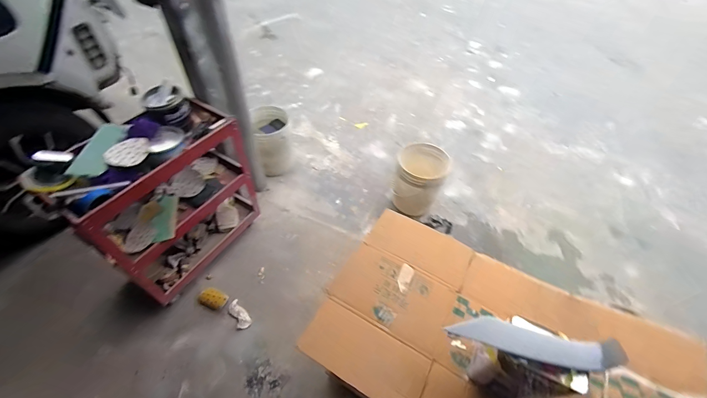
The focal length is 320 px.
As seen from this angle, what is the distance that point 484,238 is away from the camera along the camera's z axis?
193.5cm

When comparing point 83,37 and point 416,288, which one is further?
point 83,37

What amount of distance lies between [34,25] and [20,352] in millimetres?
1352

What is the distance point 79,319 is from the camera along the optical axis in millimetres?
1401

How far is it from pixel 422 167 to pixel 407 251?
2.231 ft

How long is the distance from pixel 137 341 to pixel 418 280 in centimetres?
128.5

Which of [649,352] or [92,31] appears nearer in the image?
[649,352]

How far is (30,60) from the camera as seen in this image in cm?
129.5

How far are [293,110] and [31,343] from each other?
2086 millimetres

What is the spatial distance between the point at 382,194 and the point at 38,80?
1.75 m

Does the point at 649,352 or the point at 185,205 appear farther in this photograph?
the point at 185,205

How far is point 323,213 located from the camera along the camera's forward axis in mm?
1992

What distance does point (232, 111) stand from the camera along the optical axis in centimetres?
158.3

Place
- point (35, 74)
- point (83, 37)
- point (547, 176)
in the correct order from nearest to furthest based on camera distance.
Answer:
point (35, 74), point (83, 37), point (547, 176)

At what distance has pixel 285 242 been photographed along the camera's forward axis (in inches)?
70.66

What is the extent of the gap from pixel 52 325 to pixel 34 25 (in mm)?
1257

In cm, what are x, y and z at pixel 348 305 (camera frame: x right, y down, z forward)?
(-1.4, 32.6, 97.8)

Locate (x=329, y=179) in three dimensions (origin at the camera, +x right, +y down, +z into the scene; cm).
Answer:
(-17.5, -14.1, 231.6)

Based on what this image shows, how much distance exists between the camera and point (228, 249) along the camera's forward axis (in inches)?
66.98

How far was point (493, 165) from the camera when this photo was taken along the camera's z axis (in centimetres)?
231.9

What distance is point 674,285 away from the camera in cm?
169.7

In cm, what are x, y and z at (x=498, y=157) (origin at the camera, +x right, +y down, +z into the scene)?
(106.8, -30.2, 234.3)

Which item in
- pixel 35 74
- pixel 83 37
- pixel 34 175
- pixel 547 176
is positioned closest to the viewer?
pixel 34 175
